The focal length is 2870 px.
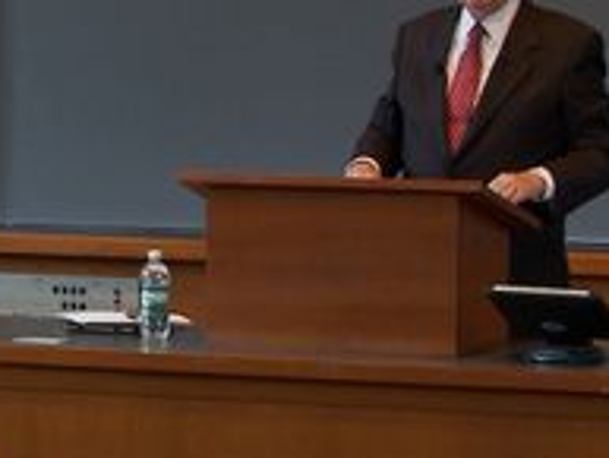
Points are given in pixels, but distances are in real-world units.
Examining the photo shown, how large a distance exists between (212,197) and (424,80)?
693 mm

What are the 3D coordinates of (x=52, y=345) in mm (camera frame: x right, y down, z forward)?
(-619, 286, 7019)

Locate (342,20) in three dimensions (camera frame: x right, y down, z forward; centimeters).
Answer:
(12, -64, 890)

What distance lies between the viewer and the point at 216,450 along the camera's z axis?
23.0ft

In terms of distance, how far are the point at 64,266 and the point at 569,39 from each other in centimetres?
238

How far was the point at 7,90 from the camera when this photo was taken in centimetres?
919

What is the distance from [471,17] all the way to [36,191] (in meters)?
2.43

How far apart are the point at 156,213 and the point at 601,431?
271cm

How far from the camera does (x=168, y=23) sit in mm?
9039

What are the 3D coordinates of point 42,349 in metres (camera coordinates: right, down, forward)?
(-0.64, 0.29, 7.00)

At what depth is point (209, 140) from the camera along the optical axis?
905cm

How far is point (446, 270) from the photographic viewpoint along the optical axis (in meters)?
6.74

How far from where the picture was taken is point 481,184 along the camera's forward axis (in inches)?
262

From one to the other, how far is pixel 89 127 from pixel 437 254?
2.63 meters

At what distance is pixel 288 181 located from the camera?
6748 mm

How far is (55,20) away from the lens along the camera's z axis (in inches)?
359

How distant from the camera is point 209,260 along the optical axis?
23.0 feet

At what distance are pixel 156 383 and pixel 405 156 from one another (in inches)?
35.8
